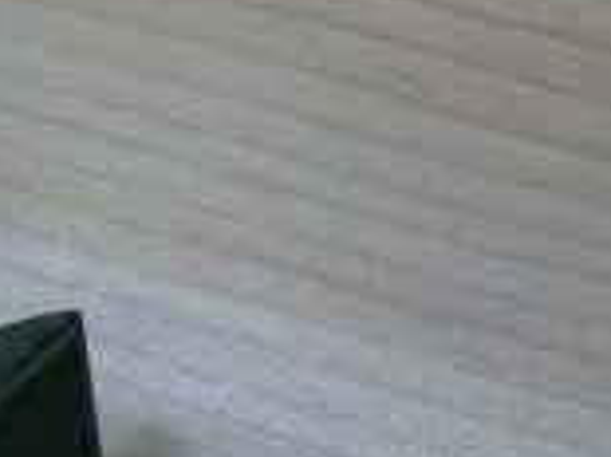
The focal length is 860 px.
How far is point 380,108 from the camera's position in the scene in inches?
4.84

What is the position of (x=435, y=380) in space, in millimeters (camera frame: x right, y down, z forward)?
(16, 18, 101)

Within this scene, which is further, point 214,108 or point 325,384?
point 214,108

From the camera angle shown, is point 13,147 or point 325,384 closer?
point 325,384

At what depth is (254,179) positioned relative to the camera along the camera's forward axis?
0.12 meters

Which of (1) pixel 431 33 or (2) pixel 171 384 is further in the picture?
(1) pixel 431 33

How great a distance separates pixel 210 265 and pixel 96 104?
33mm

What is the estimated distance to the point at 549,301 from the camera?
104 mm

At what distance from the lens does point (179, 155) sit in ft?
0.40

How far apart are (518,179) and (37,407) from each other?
0.07m

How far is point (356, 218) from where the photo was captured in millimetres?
114

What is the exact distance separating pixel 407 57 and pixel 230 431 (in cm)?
6.0

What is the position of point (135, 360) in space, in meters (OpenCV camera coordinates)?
(-0.020, 0.016, 0.108)

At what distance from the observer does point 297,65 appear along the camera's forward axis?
0.422 ft

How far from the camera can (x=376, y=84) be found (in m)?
0.12

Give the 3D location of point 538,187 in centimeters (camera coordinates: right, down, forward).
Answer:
(3.2, -0.6, 11.3)

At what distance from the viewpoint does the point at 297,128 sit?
4.84 inches

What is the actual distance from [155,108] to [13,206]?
0.077 ft

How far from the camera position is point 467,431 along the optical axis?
97 millimetres

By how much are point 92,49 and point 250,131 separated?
0.03 metres
